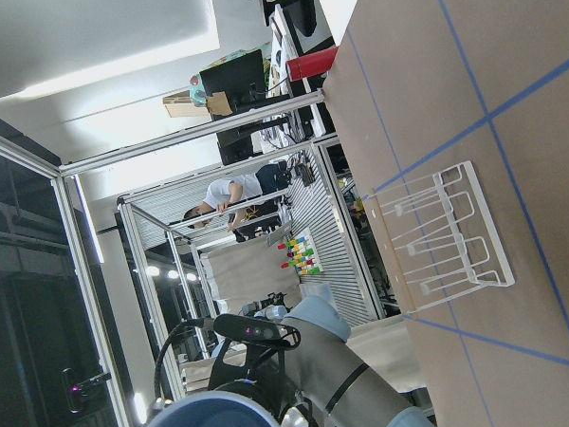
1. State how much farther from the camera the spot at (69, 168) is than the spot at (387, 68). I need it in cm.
Depth difference is 43.9 centimetres.
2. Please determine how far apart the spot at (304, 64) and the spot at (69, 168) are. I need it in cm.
Close to 81.7 centimetres.
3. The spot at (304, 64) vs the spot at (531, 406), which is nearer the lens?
The spot at (531, 406) is closer to the camera.
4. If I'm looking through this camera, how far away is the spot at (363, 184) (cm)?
That's 139.5 centimetres.
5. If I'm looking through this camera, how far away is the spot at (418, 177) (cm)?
Depth: 99.1 centimetres.
